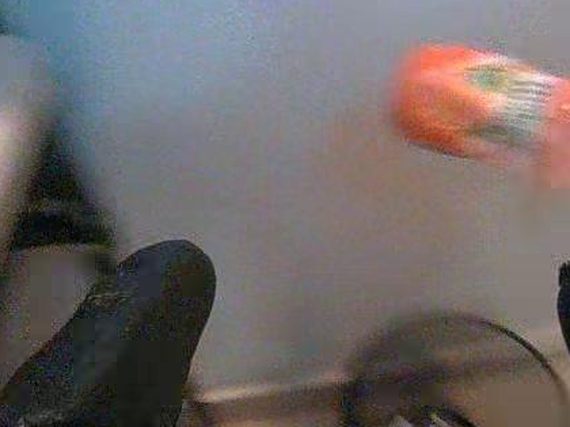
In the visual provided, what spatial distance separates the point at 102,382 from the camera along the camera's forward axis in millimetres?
64

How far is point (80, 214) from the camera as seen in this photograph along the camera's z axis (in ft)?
1.340

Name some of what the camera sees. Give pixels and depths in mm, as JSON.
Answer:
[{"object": "bottle", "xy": [510, 109], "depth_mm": 255}]

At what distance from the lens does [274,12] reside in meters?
0.388

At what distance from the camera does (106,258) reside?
45.1 centimetres

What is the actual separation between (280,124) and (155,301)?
0.394 m

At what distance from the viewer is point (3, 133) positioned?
25.9cm

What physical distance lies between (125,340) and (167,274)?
0.059 ft

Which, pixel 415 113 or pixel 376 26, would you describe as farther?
pixel 376 26

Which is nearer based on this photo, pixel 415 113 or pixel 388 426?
pixel 415 113

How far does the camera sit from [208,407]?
2.734 ft

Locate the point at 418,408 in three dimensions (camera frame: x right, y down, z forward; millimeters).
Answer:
(199, 291, 800)

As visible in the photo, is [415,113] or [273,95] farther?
[273,95]

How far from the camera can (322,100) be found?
44.8 cm

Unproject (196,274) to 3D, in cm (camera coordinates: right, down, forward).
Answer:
(-1.5, 1.0, 9.5)

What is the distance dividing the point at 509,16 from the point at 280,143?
0.206 m

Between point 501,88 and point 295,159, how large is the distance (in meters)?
0.253

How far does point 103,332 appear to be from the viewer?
0.069 metres
